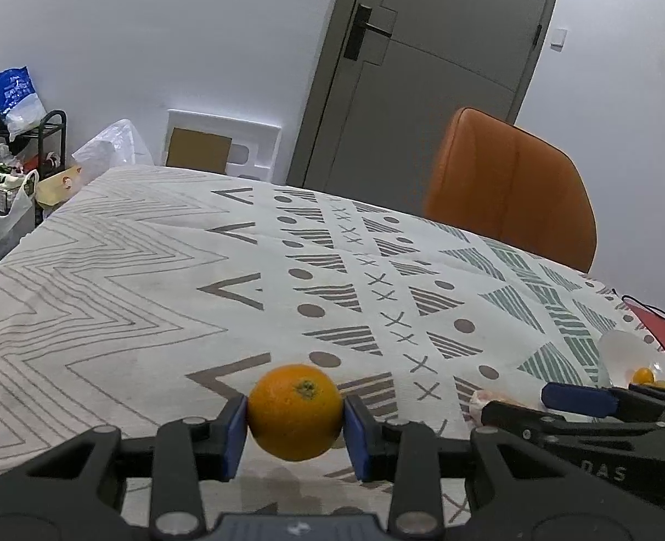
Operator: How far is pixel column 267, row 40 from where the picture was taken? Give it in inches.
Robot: about 54.8 in
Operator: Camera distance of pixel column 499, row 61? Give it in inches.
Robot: about 59.1 in
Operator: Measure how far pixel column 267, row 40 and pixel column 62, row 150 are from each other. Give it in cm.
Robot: about 97.3 cm
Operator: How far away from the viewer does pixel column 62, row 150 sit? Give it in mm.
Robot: about 1423 mm
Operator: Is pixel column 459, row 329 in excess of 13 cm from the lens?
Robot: yes
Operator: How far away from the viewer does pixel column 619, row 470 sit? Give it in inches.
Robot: about 4.6 in
